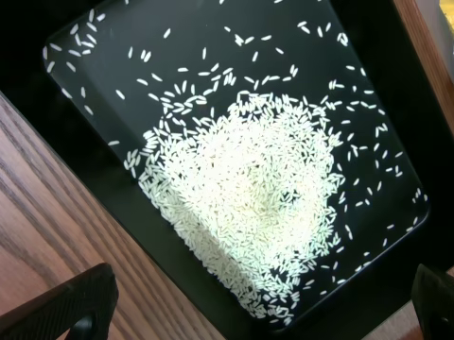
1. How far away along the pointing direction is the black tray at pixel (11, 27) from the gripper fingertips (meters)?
0.087 meters from the fingertips.
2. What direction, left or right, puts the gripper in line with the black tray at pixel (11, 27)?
Looks like left.
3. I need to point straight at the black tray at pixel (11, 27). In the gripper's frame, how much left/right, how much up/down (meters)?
It's 0.120 meters to the left and 0.070 meters up in the gripper's frame.
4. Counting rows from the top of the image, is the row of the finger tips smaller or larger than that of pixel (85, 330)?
The row number is smaller for the finger tips.
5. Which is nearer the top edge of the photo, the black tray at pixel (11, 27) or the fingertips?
The black tray at pixel (11, 27) is nearer the top of the photo than the fingertips.
